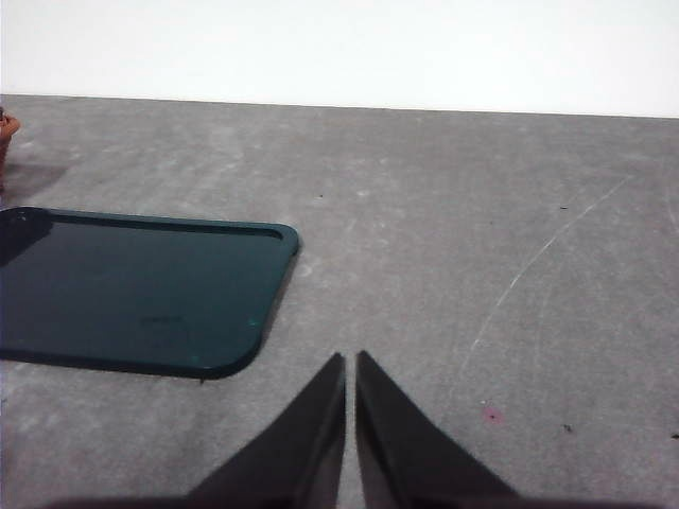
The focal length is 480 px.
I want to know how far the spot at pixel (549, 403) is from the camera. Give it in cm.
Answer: 26 cm
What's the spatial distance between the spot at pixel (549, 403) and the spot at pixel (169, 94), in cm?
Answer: 66 cm
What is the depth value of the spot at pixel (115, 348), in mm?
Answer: 284 mm
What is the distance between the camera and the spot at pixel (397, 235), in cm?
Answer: 40 cm
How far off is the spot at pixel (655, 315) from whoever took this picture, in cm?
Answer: 31 cm
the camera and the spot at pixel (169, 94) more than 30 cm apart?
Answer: yes
